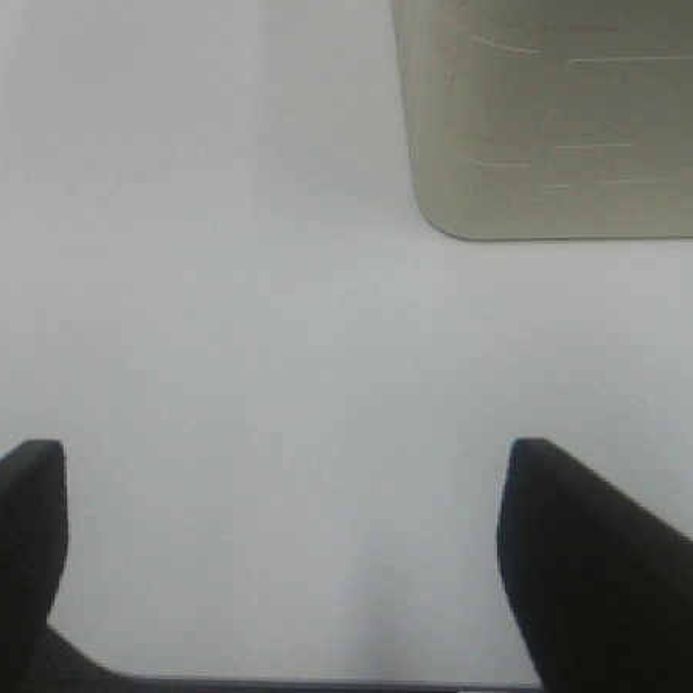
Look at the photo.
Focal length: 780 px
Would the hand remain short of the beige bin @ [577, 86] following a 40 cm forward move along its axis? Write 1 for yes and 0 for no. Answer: 0
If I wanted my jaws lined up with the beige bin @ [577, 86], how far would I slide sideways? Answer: 12.1 cm right.
